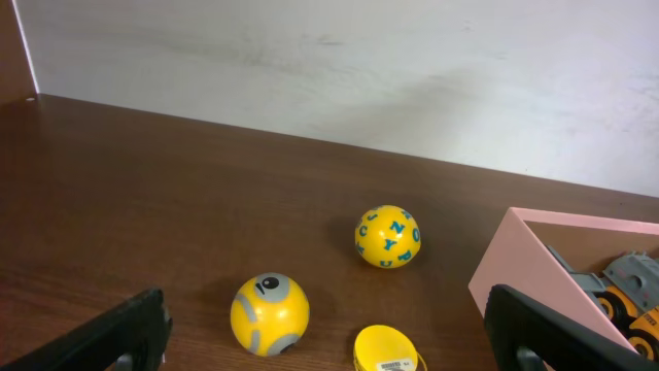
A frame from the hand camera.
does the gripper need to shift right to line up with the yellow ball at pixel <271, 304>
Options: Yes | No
No
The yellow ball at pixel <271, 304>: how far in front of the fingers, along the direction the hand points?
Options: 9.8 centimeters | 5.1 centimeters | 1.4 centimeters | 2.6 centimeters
9.8 centimeters
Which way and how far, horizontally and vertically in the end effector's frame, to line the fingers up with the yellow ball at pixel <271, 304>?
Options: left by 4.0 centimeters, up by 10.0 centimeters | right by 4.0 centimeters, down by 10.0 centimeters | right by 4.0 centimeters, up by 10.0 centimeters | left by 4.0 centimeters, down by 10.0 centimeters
left by 4.0 centimeters, down by 10.0 centimeters
